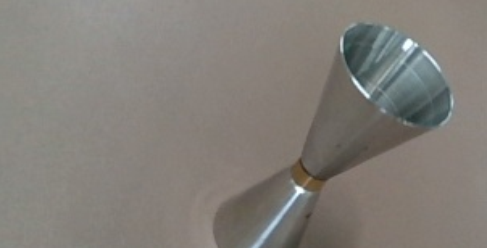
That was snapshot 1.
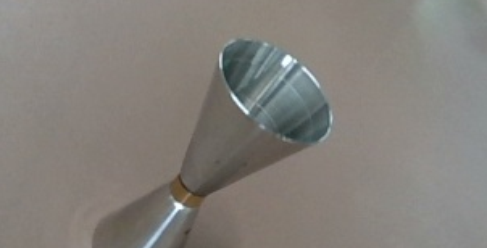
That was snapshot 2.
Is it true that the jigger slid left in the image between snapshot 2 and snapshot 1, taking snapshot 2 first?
no
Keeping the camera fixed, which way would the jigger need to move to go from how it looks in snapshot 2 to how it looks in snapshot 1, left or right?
right
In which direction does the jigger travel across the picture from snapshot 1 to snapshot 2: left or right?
left
